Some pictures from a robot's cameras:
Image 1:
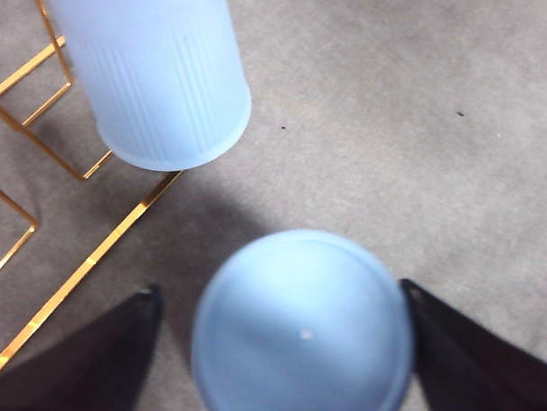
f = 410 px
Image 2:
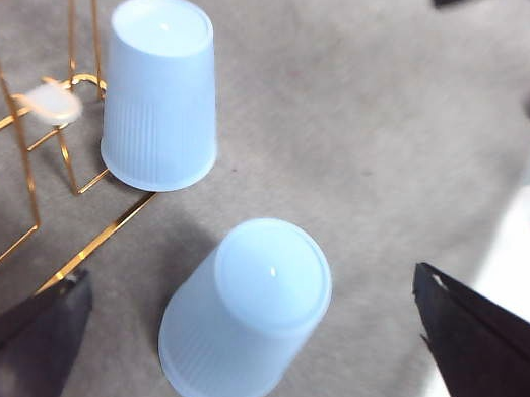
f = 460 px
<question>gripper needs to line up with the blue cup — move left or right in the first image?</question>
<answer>Left</answer>
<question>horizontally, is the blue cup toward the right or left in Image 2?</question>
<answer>Left</answer>
